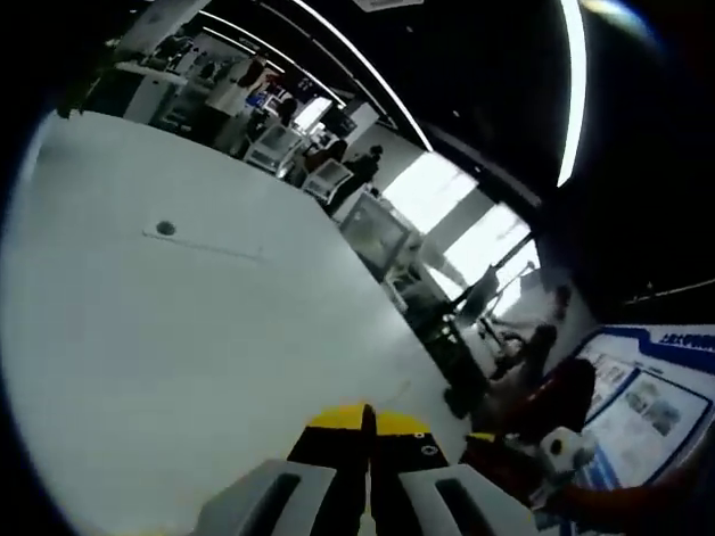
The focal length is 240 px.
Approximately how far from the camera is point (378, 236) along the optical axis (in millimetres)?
1451

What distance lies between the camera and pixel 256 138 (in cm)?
206.0

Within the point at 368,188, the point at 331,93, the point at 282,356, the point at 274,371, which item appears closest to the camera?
the point at 274,371

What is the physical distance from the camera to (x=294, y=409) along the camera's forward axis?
0.865 ft

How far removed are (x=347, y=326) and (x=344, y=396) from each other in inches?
7.38

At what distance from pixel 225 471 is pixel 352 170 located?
357.9cm

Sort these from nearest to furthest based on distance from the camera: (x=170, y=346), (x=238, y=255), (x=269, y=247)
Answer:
1. (x=170, y=346)
2. (x=238, y=255)
3. (x=269, y=247)

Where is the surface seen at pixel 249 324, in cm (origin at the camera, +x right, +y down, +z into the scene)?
(-15.9, 8.0, 32.2)

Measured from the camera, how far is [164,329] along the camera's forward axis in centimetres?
21.0

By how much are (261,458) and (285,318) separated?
0.788 ft

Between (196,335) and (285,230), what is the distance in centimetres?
44.3

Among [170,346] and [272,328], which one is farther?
[272,328]

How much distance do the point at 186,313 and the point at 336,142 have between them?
3.07 metres

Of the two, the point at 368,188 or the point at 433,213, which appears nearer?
the point at 368,188

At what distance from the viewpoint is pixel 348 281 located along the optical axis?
27.33 inches

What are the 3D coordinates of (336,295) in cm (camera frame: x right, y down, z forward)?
(-5.1, 6.6, 57.9)

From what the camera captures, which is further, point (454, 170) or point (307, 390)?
point (454, 170)

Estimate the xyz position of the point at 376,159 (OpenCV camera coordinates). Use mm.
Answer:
(256, -1595, 3287)

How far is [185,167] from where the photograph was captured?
18.96 inches

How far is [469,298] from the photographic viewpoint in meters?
0.78

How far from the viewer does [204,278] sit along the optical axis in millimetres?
317

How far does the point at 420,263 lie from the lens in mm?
2232

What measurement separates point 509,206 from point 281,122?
4.31 meters
